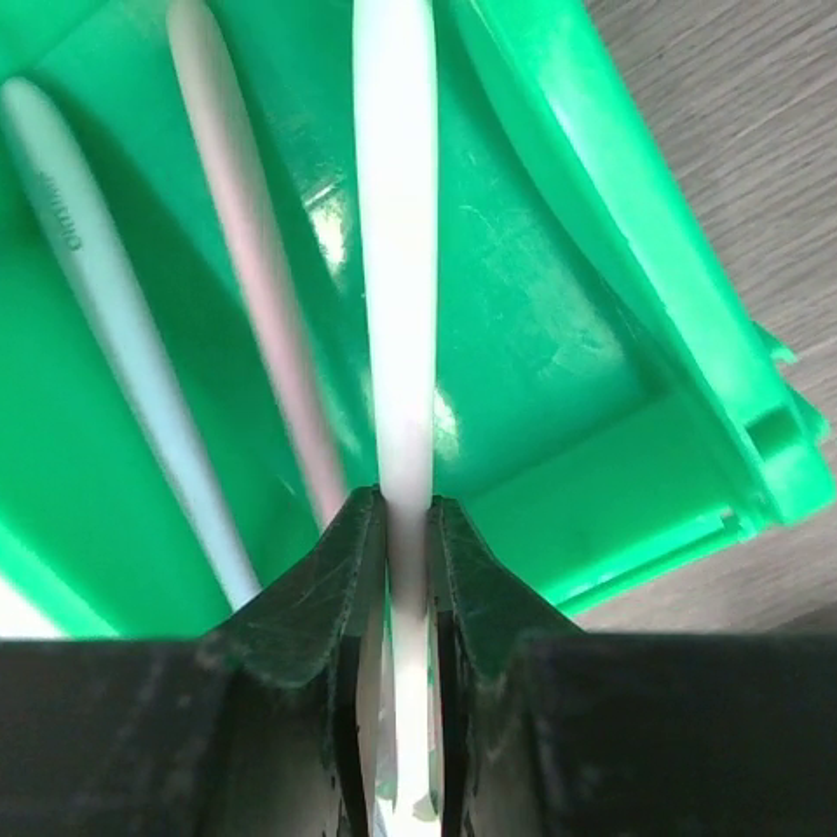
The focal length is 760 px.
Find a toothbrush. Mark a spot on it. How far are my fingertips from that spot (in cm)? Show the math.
Where the fingertips would meet: at (405, 506), depth ≈ 14.9 cm
Toothbrush: at (54, 173), depth ≈ 15.3 cm
Ahead = object depth - fingertip depth = 15.3 - 14.9 = 0.4 cm
Right of the fingertips ≈ -7.2 cm
Down from the fingertips ≈ -6.8 cm
Distance = √(ahead² + right² + down²) = √(0.4² + (-7.2)² + (-6.8)²) = 9.9 cm
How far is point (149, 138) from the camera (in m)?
0.166
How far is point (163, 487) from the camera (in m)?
0.162
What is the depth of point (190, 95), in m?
0.152
